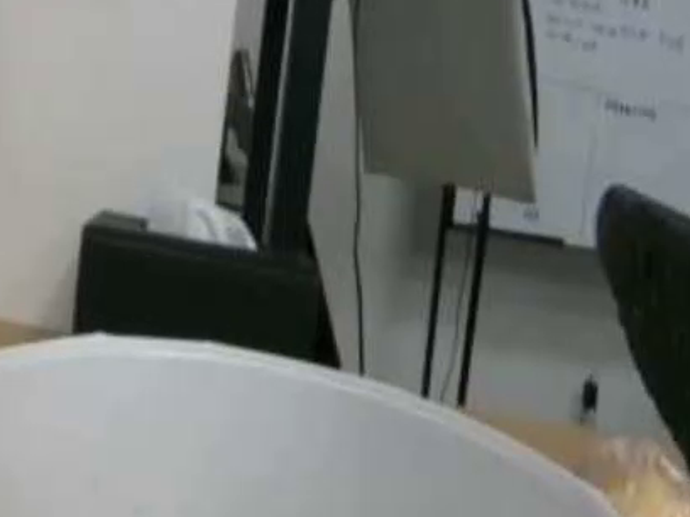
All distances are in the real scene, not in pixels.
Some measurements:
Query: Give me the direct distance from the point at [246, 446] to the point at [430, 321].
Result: Somewhere around 2.59 m.
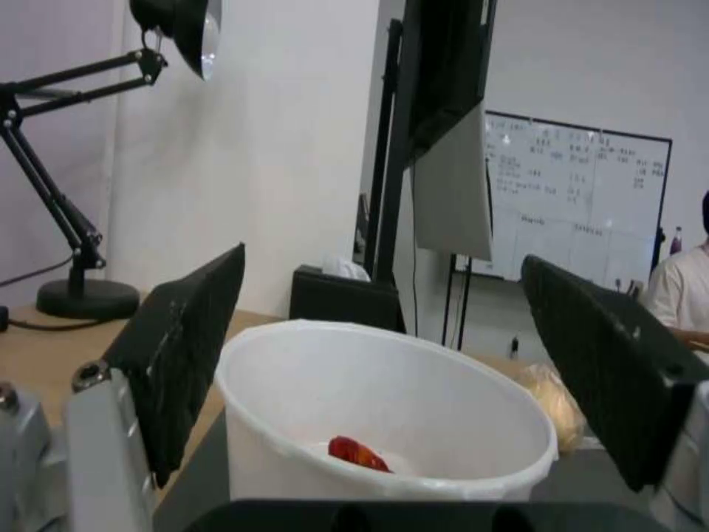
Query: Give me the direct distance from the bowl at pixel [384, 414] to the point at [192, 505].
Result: Somewhere around 0.17 m.
